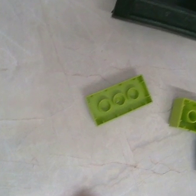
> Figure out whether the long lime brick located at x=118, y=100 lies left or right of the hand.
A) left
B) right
B)
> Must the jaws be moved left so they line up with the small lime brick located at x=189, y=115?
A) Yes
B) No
B)
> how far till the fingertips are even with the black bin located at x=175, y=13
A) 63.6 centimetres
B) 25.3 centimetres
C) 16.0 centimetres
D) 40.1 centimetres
C)
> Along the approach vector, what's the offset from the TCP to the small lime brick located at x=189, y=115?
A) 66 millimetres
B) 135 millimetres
B)
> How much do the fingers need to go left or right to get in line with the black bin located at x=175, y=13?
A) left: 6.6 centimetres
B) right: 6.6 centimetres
B)
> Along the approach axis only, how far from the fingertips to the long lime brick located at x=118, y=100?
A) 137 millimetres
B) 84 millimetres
A)
